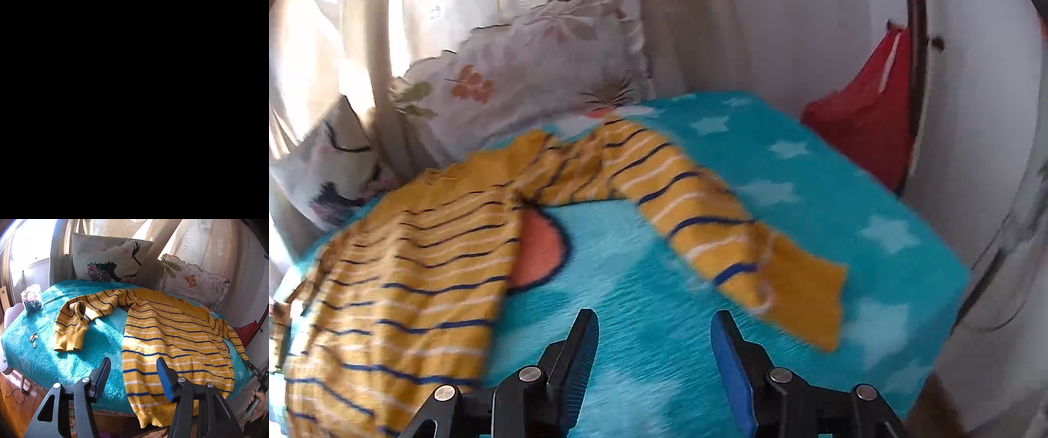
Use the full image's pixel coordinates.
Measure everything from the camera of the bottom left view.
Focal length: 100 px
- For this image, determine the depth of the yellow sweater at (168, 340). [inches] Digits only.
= 10
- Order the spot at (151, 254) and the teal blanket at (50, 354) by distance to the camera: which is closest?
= teal blanket at (50, 354)
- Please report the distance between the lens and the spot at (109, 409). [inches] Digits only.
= 6
